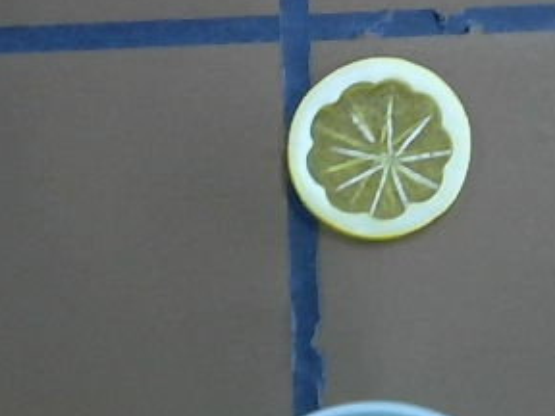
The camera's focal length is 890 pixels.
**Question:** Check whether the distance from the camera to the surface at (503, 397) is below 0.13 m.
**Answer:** no

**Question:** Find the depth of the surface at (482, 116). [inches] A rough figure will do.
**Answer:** 11 in.

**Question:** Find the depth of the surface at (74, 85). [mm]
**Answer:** It's roughly 293 mm from the lens.

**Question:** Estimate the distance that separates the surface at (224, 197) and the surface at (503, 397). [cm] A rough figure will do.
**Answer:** It's about 10 cm.

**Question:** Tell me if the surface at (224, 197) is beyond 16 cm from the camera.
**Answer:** yes

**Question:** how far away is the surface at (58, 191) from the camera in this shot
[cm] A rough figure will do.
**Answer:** That's 29 cm.

